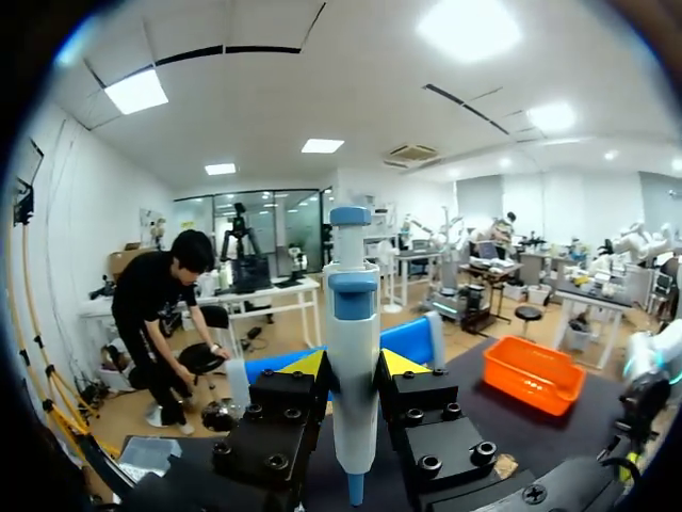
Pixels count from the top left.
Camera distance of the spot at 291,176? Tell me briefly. Along the camera's viewing axis, the spot at 291,176 is 5.22 m out.
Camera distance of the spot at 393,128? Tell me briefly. Along the camera's viewing axis, the spot at 393,128 is 2.79 m out.
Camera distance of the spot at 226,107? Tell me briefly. Along the camera's viewing axis, the spot at 226,107 is 1.75 m out.
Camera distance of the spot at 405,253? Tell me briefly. Along the camera's viewing axis, the spot at 405,253 is 3.36 m out.
